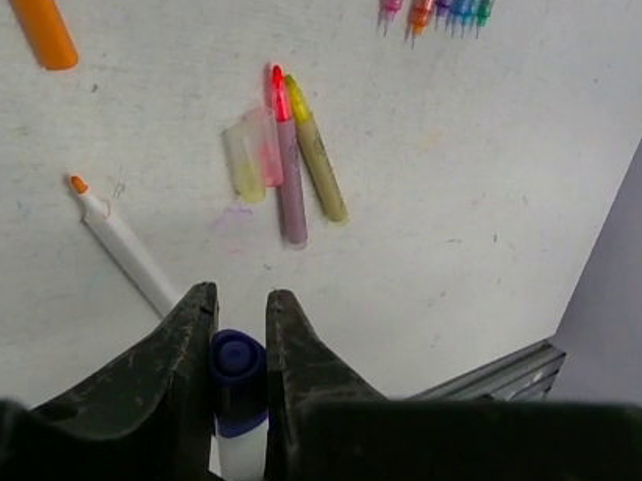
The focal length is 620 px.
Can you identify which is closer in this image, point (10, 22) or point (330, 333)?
point (10, 22)

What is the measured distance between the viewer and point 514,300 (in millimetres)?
648

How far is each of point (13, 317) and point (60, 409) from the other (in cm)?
19.1

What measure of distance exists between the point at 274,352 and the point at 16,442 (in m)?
0.065

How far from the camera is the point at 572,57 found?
0.506 meters

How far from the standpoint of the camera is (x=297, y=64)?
0.294 m

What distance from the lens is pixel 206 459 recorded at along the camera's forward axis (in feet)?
0.374

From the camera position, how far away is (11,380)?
0.252 meters

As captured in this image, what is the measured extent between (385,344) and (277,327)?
38.2 centimetres

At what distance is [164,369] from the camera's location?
0.297 ft

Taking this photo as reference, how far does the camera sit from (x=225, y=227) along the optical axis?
306 millimetres

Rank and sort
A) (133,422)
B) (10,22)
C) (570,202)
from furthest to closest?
(570,202) → (10,22) → (133,422)

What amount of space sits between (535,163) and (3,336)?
1.462 feet

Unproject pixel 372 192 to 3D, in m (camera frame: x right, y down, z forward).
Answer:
(0.031, -0.030, 0.385)

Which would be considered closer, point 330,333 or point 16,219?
point 16,219

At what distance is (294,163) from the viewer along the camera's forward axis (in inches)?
12.11

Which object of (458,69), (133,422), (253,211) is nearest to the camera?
(133,422)

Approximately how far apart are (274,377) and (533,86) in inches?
17.48

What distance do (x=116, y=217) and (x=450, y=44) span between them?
235 mm

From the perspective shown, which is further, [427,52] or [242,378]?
[427,52]

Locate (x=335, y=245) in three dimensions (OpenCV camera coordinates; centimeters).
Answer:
(0.8, 0.3, 38.1)

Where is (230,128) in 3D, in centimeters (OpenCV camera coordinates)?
(-4.2, -5.1, 28.0)

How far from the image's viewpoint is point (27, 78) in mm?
205
